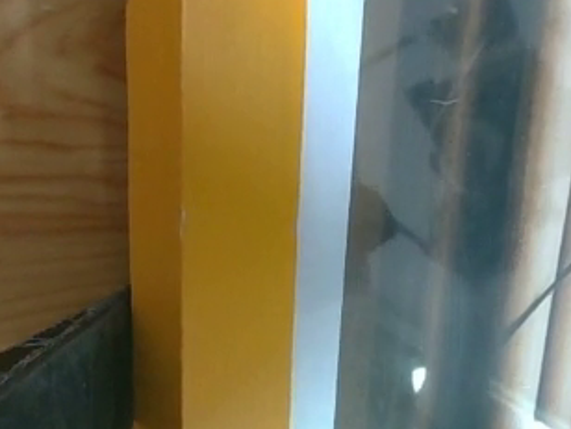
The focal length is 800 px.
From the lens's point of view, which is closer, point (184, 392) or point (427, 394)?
point (184, 392)

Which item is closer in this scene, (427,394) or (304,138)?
(304,138)

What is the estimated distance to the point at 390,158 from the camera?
163 millimetres

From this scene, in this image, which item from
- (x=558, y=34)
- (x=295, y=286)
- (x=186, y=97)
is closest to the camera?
(x=186, y=97)

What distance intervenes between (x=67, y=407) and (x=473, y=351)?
0.11 m

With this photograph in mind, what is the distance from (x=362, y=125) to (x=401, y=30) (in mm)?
20

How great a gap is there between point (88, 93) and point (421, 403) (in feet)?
0.34

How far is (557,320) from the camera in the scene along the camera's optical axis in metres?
0.21

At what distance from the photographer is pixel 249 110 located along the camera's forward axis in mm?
138

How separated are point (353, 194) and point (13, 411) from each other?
0.266ft

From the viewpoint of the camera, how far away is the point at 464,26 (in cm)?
16.6

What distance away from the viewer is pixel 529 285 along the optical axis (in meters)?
0.20

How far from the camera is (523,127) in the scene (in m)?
0.18

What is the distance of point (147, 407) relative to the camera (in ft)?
0.50

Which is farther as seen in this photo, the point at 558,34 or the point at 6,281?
the point at 558,34

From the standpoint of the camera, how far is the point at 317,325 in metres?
0.16

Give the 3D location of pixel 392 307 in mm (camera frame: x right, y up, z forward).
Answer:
(24, -20, 175)

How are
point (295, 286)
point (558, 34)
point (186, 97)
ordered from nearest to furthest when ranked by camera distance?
point (186, 97), point (295, 286), point (558, 34)

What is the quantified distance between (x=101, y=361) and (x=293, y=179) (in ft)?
0.15

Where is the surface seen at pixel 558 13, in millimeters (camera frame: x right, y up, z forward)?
(63, 46, 179)

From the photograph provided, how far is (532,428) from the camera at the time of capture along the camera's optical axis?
21.6cm

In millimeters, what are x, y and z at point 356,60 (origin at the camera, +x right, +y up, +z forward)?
(14, 29, 152)

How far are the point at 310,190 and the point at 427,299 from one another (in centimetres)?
4.6
